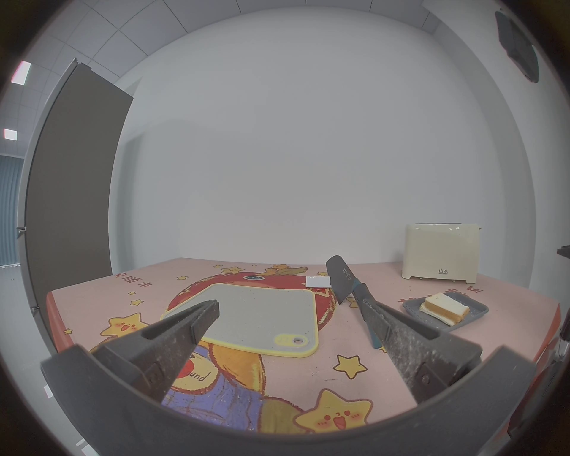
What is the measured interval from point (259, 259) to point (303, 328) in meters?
0.44

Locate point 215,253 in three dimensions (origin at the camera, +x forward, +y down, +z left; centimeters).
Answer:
(65.4, 11.6, 30.6)

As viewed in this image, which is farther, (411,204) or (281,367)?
(411,204)

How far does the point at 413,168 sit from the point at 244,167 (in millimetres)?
756

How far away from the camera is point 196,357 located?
138 mm

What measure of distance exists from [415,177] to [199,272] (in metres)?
0.95

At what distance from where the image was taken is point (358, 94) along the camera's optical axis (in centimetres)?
57.3

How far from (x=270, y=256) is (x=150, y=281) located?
1.418ft

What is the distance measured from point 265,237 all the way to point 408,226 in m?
0.50

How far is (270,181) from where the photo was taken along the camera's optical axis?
0.62 meters

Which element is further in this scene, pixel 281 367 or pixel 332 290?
pixel 332 290

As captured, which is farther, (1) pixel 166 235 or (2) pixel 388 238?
(1) pixel 166 235

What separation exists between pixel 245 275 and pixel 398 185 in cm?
69.7

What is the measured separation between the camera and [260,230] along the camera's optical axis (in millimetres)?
630

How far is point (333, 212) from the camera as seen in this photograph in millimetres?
597

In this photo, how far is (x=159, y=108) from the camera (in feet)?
2.25

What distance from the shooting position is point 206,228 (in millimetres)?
659

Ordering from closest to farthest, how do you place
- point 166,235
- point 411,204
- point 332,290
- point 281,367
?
point 281,367 → point 332,290 → point 411,204 → point 166,235

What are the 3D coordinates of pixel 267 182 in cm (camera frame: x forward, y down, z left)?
(62.7, -18.6, 6.7)

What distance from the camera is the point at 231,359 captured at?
14.5cm

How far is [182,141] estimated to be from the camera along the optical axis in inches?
26.37

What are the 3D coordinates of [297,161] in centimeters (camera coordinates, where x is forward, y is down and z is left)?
(61.3, -26.9, -5.3)

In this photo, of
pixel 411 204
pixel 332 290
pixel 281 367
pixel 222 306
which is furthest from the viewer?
pixel 411 204
